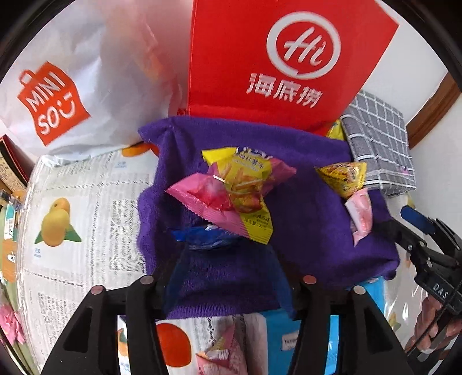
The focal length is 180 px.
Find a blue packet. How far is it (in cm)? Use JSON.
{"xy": [206, 237], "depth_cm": 14.8}
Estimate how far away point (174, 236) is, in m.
0.145
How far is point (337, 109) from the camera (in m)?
0.194
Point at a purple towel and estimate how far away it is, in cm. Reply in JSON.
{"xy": [310, 218], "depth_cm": 20.5}
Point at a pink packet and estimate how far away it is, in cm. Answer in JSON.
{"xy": [358, 204], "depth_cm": 19.8}
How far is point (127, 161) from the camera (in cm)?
19.6
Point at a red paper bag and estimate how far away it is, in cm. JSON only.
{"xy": [288, 63], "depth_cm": 13.7}
